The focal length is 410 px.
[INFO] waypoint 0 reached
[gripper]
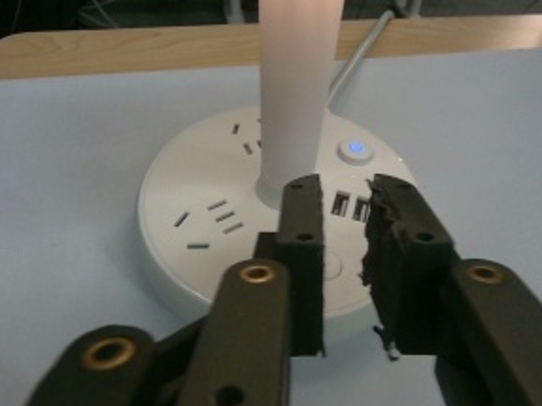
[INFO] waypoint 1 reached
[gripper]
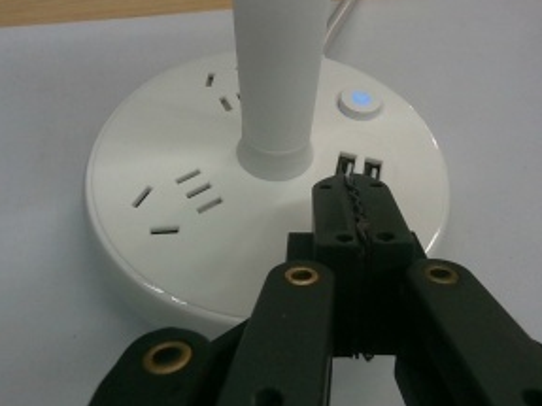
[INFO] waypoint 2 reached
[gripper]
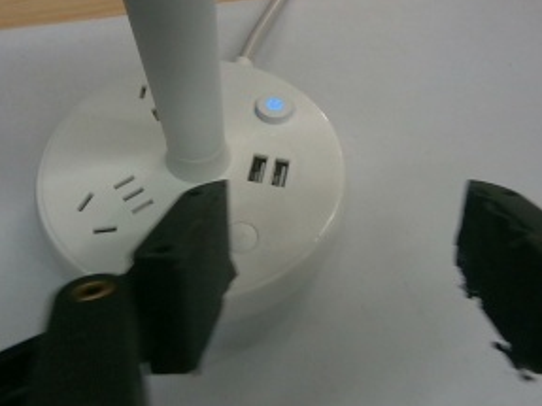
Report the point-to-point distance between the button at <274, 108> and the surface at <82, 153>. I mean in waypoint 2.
About 0.077 m
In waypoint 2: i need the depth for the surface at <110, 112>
About 0.172 m
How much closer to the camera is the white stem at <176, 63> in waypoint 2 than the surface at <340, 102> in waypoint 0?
0.147 m
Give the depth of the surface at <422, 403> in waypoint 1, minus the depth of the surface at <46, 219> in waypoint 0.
-0.127 m
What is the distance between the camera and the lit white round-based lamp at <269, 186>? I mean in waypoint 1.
About 0.125 m
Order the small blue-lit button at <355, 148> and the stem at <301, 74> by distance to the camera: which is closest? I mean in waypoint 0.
The stem
